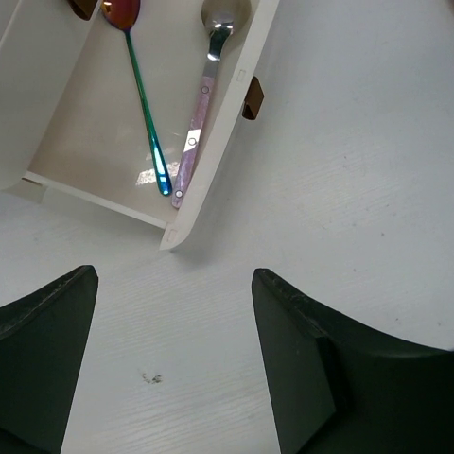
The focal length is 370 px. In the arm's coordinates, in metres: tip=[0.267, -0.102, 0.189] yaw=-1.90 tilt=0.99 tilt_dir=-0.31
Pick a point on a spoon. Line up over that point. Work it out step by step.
Spoon: pixel (125, 14)
Where the gripper would land: (187, 274)
Gap right in the picture ~ -0.055 m
Gap up in the picture ~ 0.227 m
Picture right, in the arm's axes = (cos(yaw), sin(yaw)) = (cos(-1.90), sin(-1.90)) = (-0.323, -0.946)
Picture up, in the arm's axes = (-sin(yaw), cos(yaw)) = (0.946, -0.323)
Move = gap right * picture right + gap up * picture up = -0.055 * (-0.323, -0.946) + 0.227 * (0.946, -0.323) = (0.233, -0.021) m
Target = tip + move = (0.267, -0.102) + (0.233, -0.021) = (0.500, -0.123) m
Distance to move = sqrt(0.233**2 + (-0.021)**2) = 0.234 m
Lined up already (within 0.02 m)? 0.234 >= 0.02, so no
